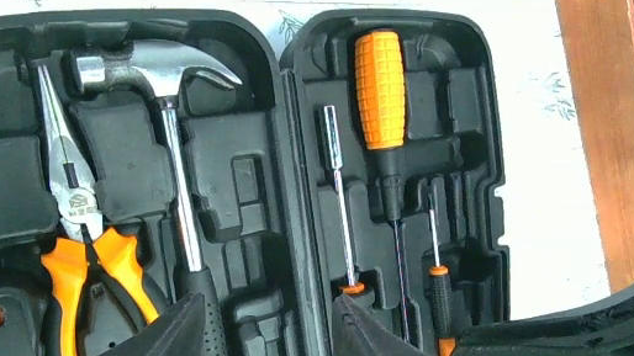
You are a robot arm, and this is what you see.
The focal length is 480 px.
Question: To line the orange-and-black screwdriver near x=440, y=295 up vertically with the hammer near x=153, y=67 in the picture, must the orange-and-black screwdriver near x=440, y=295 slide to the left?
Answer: Yes.

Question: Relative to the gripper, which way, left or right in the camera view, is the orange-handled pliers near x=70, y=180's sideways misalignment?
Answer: Left.

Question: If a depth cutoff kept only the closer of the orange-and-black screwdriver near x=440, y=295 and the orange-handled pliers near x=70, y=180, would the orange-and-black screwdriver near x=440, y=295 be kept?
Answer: No.

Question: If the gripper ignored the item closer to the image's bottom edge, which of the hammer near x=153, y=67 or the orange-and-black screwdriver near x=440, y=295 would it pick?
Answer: The hammer.

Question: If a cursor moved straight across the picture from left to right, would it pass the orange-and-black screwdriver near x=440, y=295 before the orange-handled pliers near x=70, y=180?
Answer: No.

